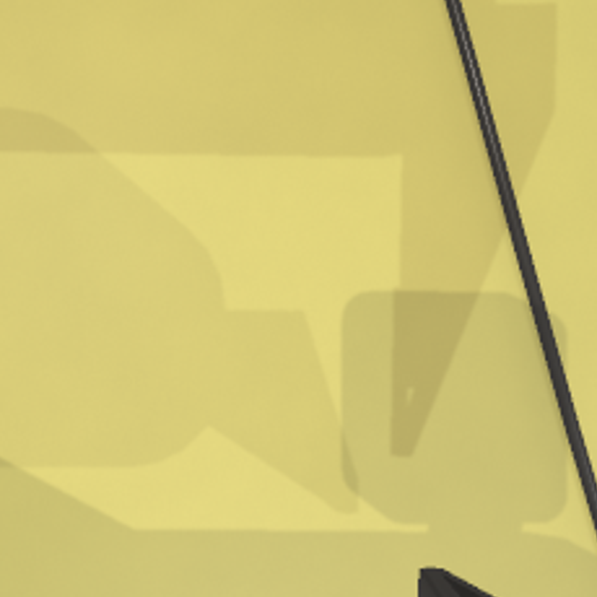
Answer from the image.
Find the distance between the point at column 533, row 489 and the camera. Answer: Depth: 6.4 in.
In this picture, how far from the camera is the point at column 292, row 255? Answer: About 6.0 in from the camera.
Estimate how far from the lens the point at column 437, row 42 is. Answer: 6.1 in or so.
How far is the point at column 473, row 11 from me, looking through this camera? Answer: Estimated at 6.1 in.
